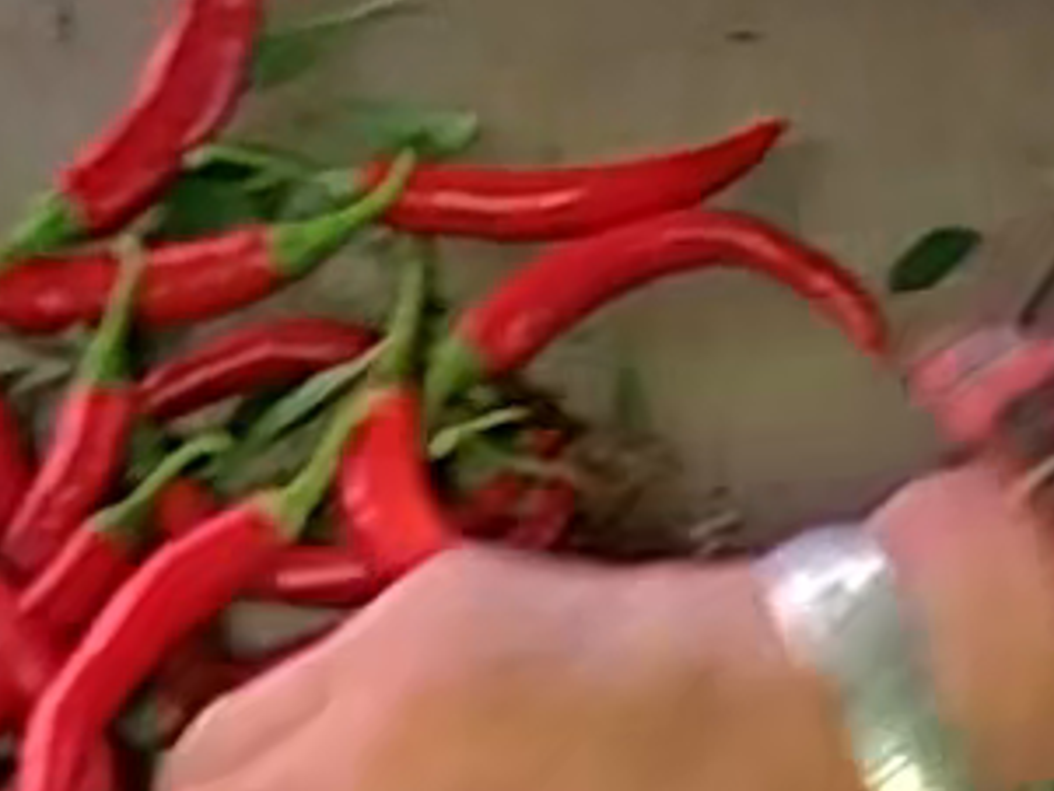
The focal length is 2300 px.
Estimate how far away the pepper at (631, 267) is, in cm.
54.6
